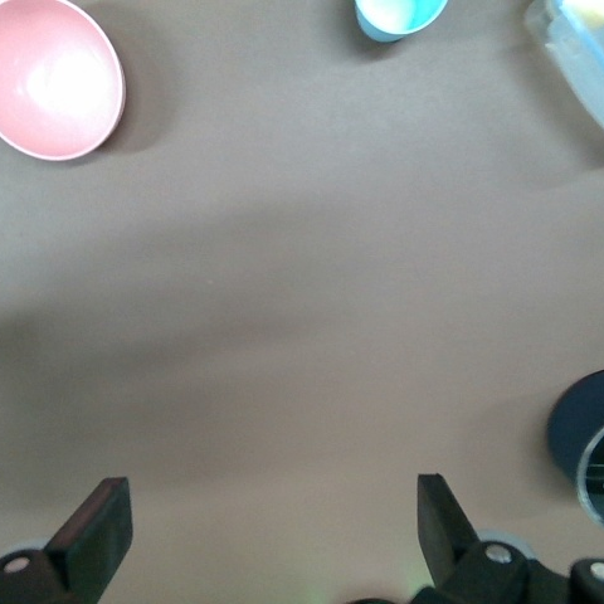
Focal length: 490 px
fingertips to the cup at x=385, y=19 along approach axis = 12.8 inches
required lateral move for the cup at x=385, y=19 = right
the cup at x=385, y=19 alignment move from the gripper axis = right by 3.4 inches, up by 11.5 inches
